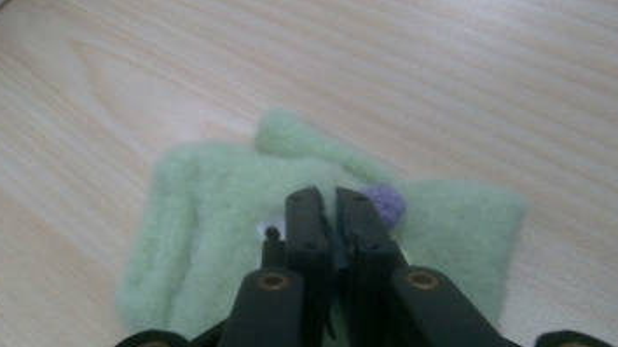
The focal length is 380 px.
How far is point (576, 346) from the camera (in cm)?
5.5
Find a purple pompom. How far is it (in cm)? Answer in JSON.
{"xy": [386, 197], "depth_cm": 11.2}
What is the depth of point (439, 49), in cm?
15.5
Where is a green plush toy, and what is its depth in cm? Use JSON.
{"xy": [220, 185], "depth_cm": 12.7}
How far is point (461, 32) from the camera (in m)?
0.156
